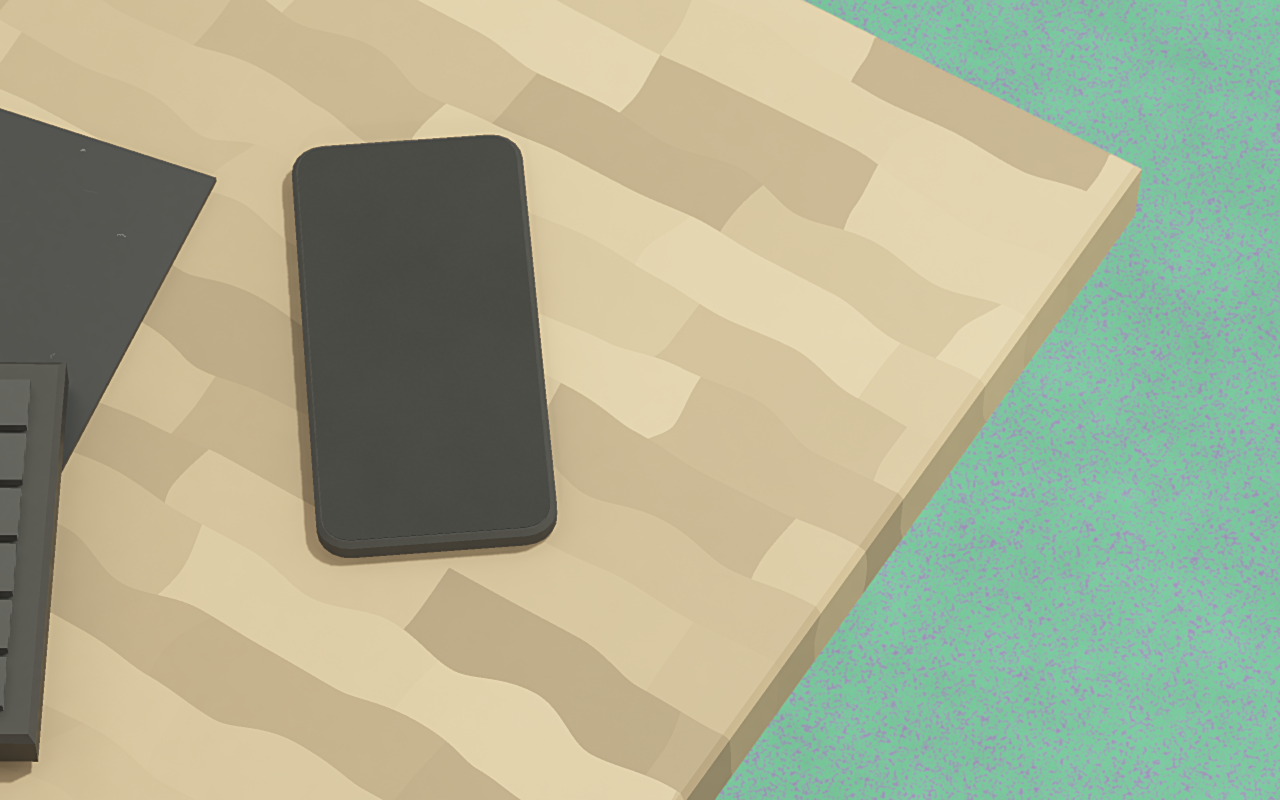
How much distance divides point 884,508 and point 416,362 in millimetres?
146

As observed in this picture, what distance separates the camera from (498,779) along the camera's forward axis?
1568 millimetres

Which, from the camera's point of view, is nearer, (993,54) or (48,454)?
(48,454)

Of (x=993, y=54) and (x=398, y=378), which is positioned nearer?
(x=398, y=378)

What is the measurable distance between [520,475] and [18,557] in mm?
148

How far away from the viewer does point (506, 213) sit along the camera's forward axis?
1668mm

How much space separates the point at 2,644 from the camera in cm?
157.0

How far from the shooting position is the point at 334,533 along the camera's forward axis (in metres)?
1.60

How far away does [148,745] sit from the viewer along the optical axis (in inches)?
61.96

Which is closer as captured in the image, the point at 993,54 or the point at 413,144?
the point at 413,144

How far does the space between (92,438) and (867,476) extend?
229mm

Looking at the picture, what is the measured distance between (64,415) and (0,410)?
0.02m

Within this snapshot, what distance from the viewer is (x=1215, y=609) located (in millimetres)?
2613

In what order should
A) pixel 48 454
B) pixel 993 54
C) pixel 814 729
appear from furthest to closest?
pixel 993 54
pixel 814 729
pixel 48 454

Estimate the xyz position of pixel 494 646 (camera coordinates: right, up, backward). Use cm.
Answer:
(-4.2, -7.1, -159.3)

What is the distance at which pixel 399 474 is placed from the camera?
63.62 inches

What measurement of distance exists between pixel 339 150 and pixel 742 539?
0.18m

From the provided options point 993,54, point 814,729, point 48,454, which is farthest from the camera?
point 993,54

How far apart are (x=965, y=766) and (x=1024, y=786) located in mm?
29

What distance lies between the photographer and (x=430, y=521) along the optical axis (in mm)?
1607

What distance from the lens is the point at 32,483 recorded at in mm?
1604

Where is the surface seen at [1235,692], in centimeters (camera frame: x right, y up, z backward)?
(27.9, -13.7, -258.8)

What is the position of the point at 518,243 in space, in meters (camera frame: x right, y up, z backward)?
(-0.037, 0.047, -1.662)
